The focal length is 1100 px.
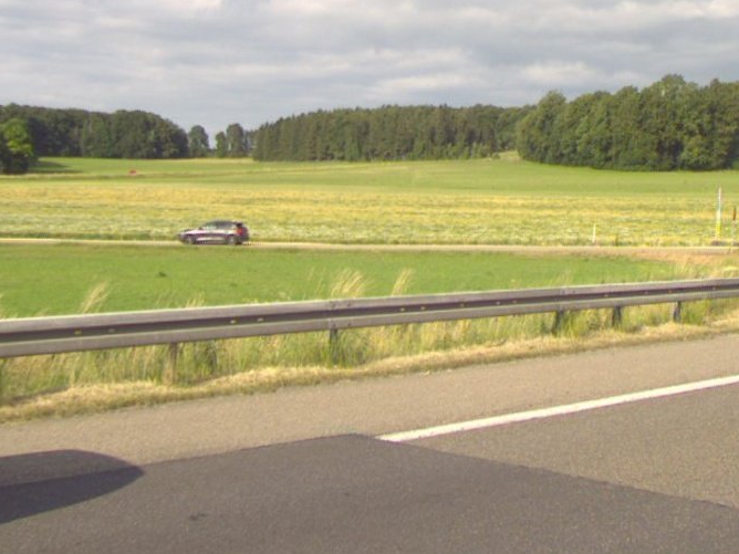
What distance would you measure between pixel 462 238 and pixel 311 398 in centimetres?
6644

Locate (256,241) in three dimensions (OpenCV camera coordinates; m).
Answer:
(-7.14, -2.14, 68.87)

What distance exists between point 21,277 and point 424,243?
27.8 m

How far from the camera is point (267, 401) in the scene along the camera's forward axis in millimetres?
9511

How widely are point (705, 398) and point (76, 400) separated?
5426 millimetres

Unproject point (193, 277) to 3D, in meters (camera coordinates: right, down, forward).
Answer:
(-7.37, -0.01, 45.95)

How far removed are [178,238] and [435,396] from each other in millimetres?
65954

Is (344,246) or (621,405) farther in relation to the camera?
(344,246)

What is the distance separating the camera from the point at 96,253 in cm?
6178

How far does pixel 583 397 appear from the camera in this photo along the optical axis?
10.0 metres

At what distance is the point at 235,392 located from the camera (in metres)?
10.2

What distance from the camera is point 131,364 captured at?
10.2 meters

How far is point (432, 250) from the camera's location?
206ft

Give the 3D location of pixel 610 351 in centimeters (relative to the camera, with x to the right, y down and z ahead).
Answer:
(294, 86, 1350)

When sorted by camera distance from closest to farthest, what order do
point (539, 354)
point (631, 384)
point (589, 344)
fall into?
point (631, 384) → point (539, 354) → point (589, 344)

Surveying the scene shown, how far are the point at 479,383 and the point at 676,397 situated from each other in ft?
6.06

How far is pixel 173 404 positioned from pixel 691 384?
4.97 metres

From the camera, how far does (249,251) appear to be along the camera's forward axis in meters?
63.4

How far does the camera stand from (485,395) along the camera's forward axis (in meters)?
10.0

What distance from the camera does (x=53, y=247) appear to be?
214 feet

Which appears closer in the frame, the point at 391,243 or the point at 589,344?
the point at 589,344

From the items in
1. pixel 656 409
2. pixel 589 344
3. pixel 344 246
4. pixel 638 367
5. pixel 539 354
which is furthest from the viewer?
pixel 344 246
